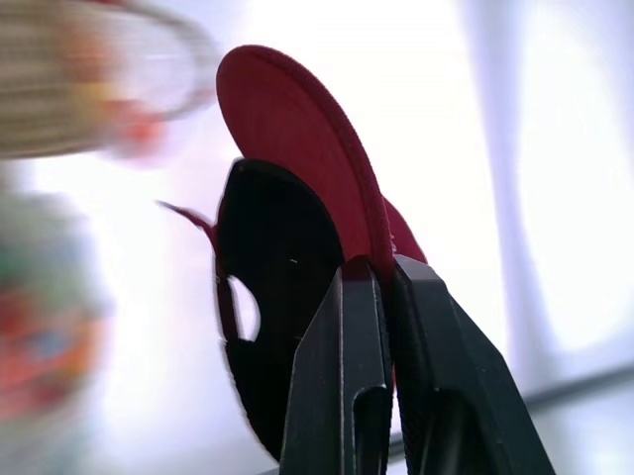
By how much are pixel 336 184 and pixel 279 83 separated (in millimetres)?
32

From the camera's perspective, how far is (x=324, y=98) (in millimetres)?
94

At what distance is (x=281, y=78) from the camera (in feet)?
0.343

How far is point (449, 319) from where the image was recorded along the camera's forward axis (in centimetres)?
7.1

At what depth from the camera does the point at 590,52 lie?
82.4 centimetres

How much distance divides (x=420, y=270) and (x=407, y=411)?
0.028 metres

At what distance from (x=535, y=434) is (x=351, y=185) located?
0.061 metres

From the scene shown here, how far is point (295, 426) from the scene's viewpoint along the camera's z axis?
2.35 inches

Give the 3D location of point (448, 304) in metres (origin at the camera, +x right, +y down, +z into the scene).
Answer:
(0.026, 0.013, 0.074)

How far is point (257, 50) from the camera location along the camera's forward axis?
0.370 feet

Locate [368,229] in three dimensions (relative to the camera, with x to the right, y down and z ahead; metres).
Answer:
(0.013, -0.002, 0.089)

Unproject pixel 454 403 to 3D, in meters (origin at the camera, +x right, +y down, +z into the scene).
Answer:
(0.022, 0.026, 0.060)

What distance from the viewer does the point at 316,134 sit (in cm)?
10.2

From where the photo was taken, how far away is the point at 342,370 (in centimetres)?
6.2

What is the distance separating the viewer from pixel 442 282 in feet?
0.259
